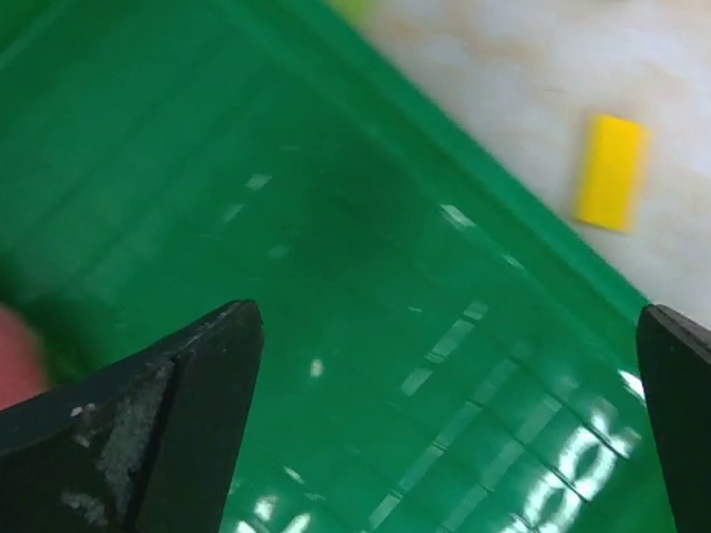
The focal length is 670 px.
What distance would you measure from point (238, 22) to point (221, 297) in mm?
121

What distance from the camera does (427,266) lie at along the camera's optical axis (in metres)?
0.295

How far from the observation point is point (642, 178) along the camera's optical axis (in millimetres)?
296

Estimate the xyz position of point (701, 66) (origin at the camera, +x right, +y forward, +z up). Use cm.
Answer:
(16.6, 29.6, 9.6)

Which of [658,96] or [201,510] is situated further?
[658,96]

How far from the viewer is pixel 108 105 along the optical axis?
0.299m

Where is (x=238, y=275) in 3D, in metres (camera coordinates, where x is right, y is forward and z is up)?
(-0.049, 0.297, -0.004)

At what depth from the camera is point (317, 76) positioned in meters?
0.294

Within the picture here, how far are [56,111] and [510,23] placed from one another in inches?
8.06

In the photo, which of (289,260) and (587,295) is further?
(289,260)

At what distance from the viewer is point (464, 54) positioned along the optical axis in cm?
29.8

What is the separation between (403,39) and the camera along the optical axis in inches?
11.77

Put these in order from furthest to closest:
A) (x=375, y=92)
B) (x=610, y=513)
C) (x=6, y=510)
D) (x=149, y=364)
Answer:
(x=610, y=513) > (x=375, y=92) > (x=149, y=364) > (x=6, y=510)

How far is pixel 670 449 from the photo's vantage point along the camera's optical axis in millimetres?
122

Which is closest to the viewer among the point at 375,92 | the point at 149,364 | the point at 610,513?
the point at 149,364

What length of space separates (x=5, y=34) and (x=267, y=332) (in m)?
0.165

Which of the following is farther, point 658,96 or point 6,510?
point 658,96

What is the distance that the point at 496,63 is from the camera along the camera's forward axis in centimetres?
29.8

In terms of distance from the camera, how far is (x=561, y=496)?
0.292m

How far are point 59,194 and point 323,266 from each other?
0.380ft

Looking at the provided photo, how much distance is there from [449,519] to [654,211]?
0.555 ft

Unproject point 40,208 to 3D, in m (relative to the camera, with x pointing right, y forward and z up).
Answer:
(-0.132, 0.299, 0.025)

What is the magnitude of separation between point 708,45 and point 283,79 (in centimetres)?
20.3
